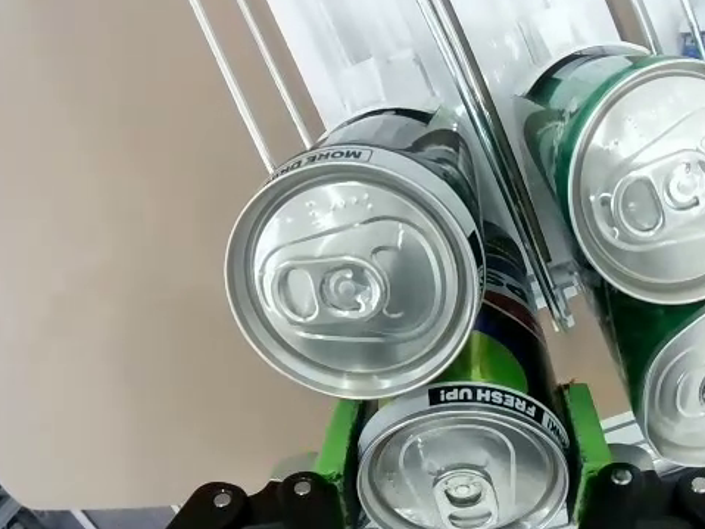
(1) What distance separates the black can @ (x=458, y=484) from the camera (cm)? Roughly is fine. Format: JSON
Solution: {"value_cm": 12}
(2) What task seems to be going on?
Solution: The gripper seems to be picking a drink can from a rack or placing one there.
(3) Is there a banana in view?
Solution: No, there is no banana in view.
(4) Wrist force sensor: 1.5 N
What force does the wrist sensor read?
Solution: 1.5 N
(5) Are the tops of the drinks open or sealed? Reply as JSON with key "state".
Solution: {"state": "sealed"}
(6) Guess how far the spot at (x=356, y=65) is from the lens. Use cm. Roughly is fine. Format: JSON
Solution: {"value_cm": 23}
